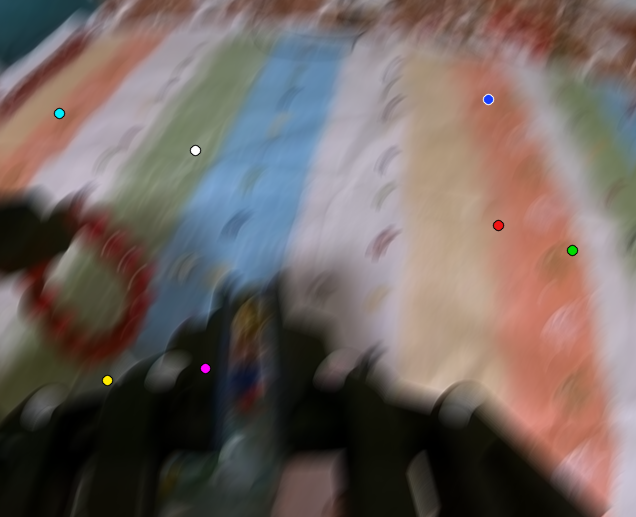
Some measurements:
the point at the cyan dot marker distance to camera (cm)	49.4
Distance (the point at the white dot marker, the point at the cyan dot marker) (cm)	26.8
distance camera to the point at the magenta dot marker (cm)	8.2
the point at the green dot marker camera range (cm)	37.2
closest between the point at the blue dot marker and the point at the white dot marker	point at the white dot marker
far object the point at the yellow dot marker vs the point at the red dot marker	point at the red dot marker
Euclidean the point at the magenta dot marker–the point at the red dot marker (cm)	37.4
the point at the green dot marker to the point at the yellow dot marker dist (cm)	45.7
